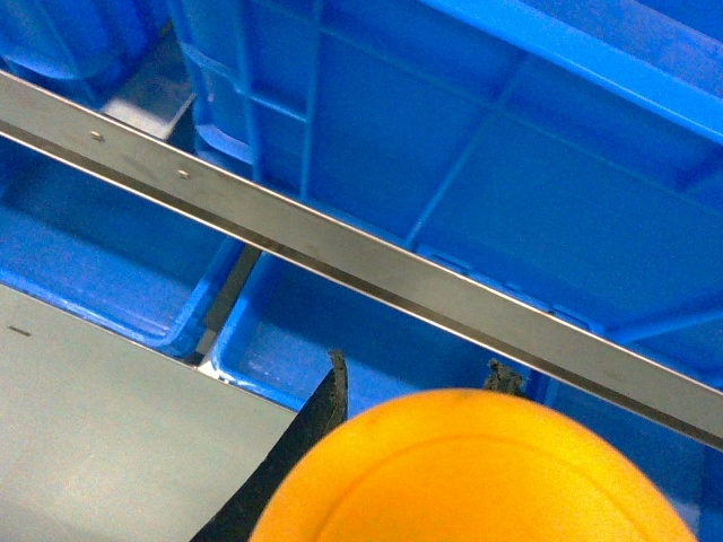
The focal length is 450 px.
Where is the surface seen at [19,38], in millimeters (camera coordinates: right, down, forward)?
(-177, -122, 230)

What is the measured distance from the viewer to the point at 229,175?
0.828 ft

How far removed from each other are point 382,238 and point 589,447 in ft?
0.623

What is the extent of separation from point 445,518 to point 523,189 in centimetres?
14.6

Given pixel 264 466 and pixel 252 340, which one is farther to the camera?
pixel 252 340

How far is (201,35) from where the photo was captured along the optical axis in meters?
0.179

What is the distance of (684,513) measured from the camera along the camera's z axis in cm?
75.2

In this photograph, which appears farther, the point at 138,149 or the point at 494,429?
the point at 138,149

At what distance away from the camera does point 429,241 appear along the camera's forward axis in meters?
0.249

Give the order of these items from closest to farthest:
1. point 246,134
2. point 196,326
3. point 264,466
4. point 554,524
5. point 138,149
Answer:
point 554,524 < point 264,466 < point 246,134 < point 138,149 < point 196,326

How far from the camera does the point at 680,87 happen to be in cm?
12.7

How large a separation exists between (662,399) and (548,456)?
0.286 m

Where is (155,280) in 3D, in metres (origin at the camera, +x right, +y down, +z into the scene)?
(-0.361, 0.002, 0.762)

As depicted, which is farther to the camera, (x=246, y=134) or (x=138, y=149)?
(x=138, y=149)

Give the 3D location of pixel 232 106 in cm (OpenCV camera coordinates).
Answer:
(-6.5, -8.2, 21.4)

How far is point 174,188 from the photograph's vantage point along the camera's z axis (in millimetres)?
297

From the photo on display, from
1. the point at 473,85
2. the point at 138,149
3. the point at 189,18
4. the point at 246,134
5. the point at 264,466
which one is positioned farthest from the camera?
the point at 138,149

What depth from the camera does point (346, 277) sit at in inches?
12.66

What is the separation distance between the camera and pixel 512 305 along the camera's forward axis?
264 mm

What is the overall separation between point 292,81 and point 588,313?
200mm

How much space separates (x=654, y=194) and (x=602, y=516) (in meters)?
0.131

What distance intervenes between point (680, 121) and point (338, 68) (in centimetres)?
10.9

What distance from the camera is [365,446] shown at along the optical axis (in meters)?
0.075
